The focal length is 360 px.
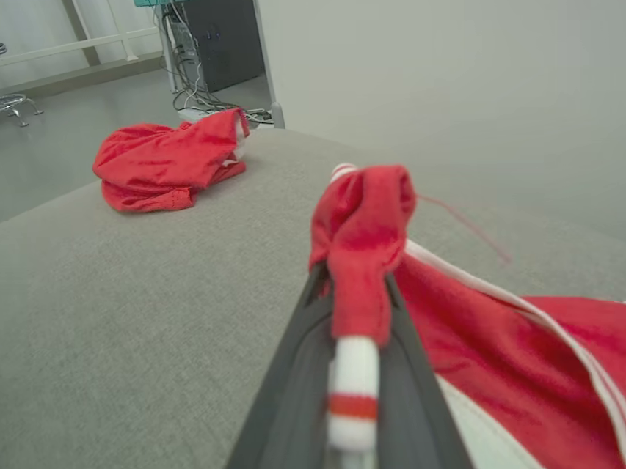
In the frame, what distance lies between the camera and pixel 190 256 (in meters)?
0.32

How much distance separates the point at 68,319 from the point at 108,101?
97.02 inches

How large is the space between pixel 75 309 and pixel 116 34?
3.14m

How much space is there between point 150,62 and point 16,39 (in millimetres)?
802

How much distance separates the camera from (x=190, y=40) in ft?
6.35

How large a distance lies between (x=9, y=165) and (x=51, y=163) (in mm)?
211

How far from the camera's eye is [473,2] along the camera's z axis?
20.44 inches

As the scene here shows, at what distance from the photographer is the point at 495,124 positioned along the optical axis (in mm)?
576

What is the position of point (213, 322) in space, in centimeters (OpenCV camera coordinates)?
(-6.7, 6.0, 25.3)

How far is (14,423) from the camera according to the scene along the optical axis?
0.22 m

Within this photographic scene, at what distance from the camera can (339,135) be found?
0.92 m

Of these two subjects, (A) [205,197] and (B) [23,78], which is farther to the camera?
(B) [23,78]

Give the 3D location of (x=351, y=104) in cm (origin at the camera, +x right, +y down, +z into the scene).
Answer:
(9.1, -30.7, 83.7)

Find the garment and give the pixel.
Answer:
[620, 368]

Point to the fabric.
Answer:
(363, 237)

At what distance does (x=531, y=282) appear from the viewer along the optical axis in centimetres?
24.6

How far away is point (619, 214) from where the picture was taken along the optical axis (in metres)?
0.48

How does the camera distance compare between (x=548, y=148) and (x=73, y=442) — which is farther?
(x=548, y=148)
